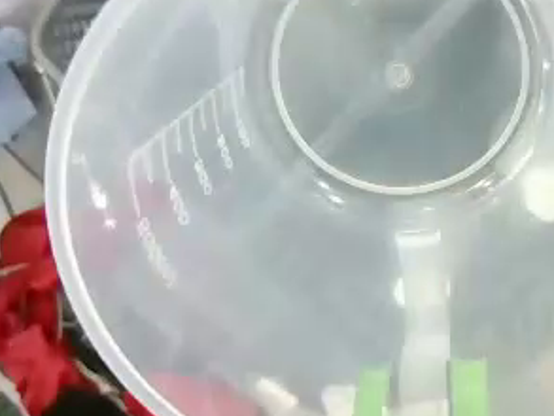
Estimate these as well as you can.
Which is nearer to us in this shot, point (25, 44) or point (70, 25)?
Point (70, 25)
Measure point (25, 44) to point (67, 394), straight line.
84 cm
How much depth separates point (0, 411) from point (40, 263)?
42 cm
